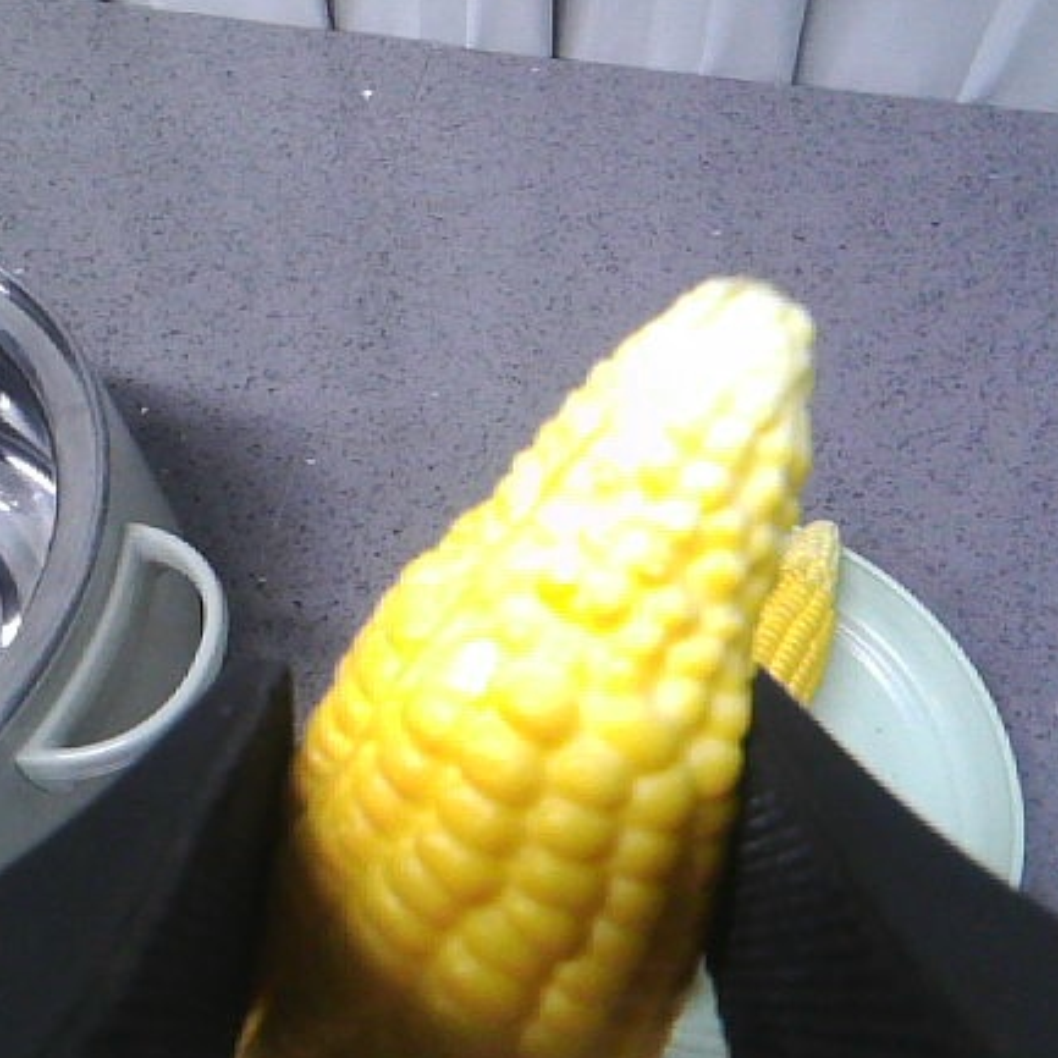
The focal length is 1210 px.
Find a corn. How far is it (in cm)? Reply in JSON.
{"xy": [514, 778], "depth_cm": 9.3}
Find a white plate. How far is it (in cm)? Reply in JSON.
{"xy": [905, 704], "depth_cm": 42.4}
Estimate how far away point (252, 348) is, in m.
0.54
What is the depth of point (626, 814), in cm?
9.5
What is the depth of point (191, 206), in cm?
59.0
